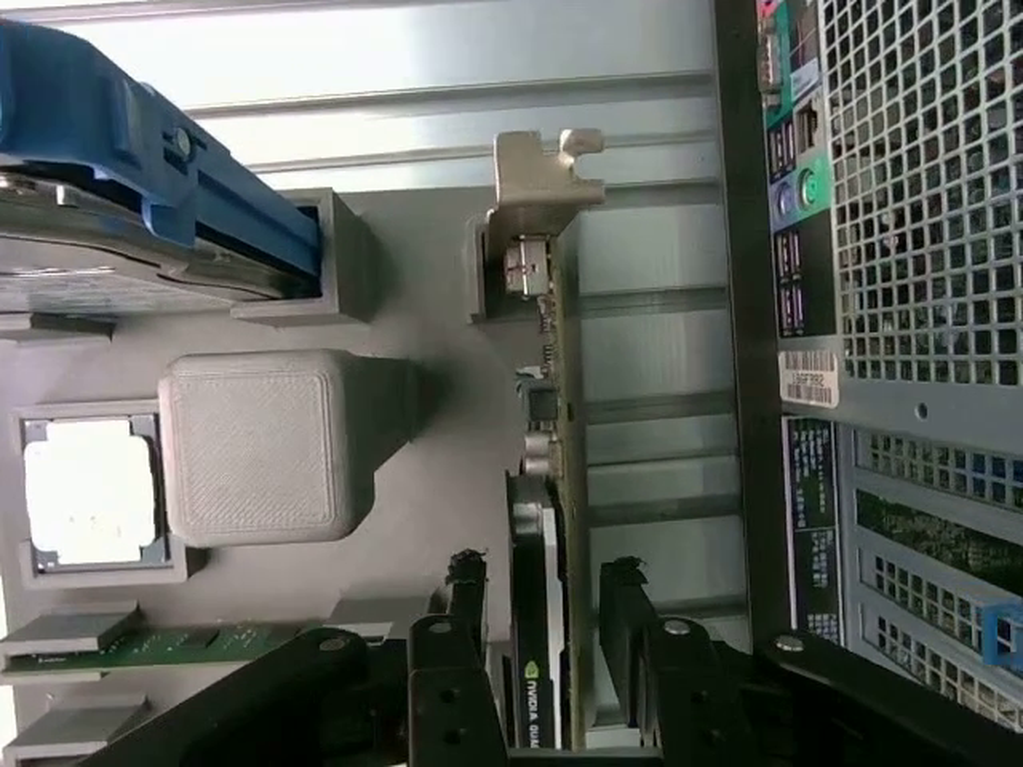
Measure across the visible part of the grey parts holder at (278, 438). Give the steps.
True span ≈ 2.8 cm
Edge pixels: (285, 353), (294, 541)
Apparent span = sqrt((294 - 285)^2 + (541 - 353)^2) = 188 px
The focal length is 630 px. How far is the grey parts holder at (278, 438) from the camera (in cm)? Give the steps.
Distance = focal length * true span / apparent span = 630 * 2.8 / 188 = 9.4 cm
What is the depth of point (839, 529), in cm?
22.5
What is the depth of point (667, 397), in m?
0.238
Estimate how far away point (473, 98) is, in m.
0.232
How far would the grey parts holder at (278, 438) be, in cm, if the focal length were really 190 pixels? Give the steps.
Distance = focal length * true span / apparent span = 190 * 2.8 / 188 = 2.8 cm
